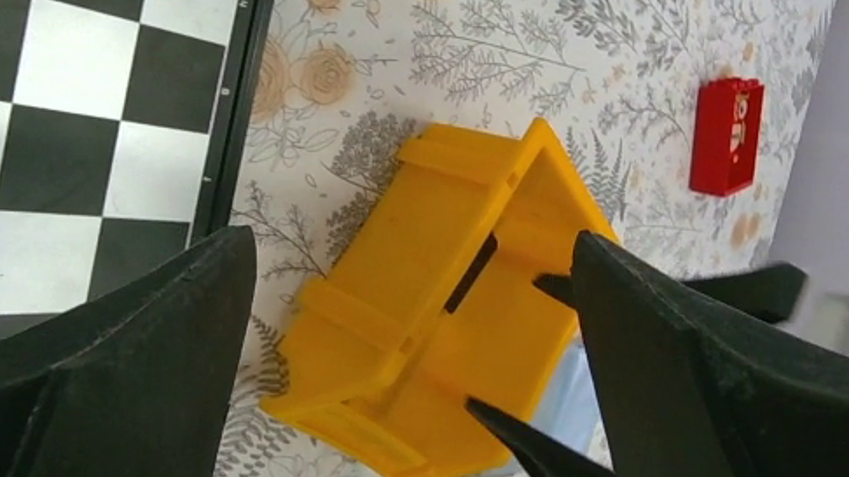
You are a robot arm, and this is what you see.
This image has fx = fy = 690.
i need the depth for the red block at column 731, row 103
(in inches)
23.5 in.
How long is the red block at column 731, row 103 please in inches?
4.1 in.
